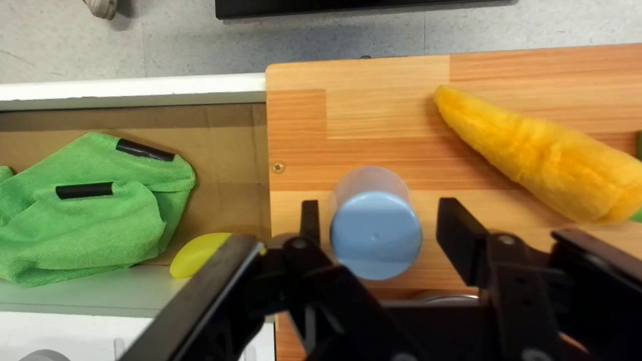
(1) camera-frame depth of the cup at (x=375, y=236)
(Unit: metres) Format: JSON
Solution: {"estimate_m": 0.153}
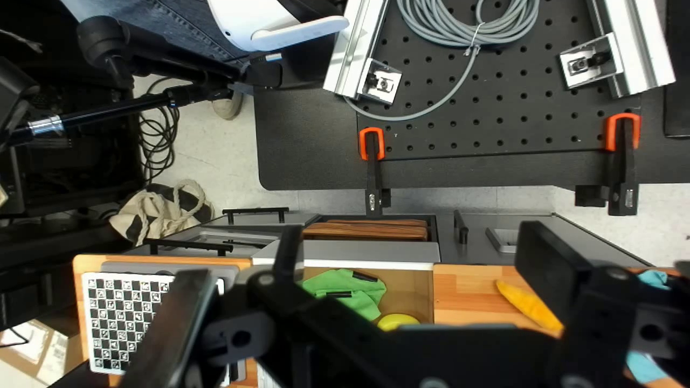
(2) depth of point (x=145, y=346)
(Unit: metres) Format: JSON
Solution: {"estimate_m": 0.087}
